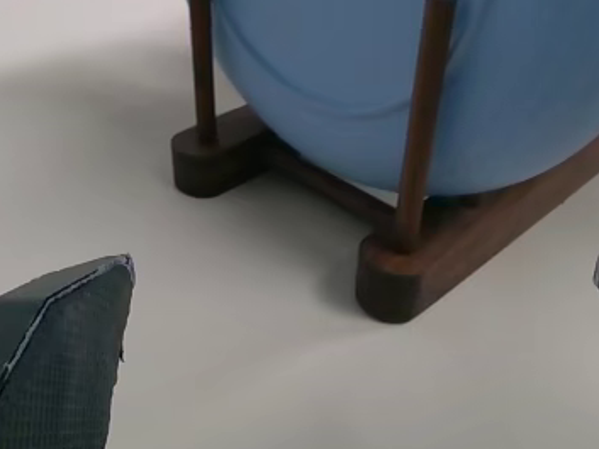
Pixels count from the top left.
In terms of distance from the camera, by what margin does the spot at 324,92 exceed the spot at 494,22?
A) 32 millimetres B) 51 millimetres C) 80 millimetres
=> B
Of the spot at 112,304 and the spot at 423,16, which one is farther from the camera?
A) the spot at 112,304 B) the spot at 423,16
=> B
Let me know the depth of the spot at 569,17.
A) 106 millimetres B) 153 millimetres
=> B
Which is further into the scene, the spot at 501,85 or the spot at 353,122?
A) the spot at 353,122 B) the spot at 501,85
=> A
